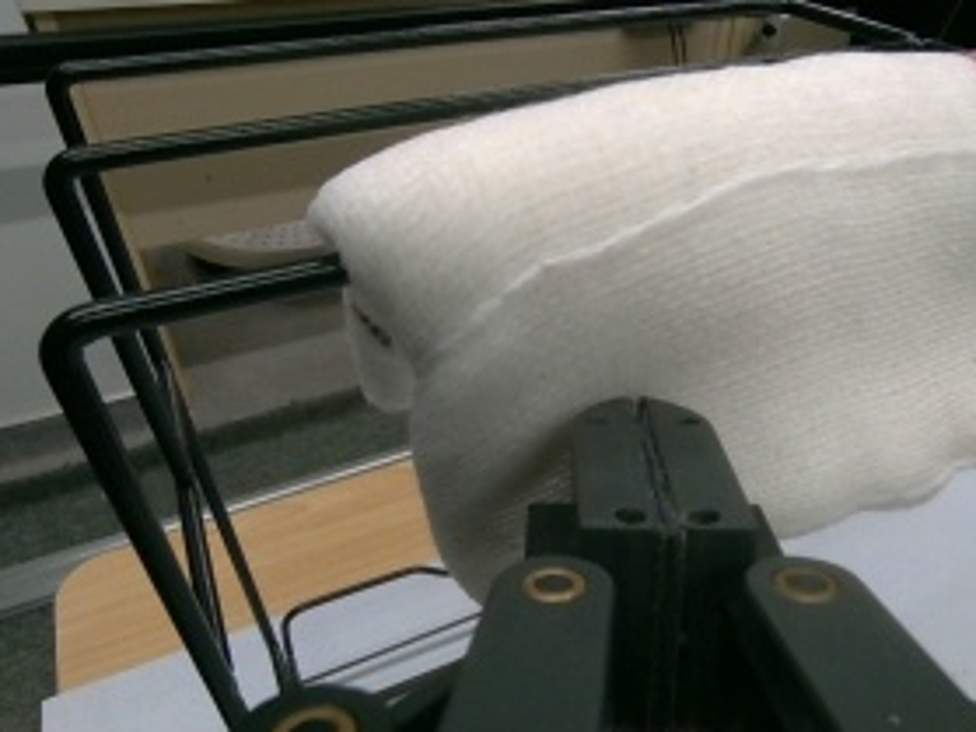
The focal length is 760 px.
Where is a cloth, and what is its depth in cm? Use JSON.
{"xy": [753, 243], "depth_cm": 11.2}
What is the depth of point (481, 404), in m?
0.110
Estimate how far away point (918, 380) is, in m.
0.129
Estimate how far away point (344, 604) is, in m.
0.370
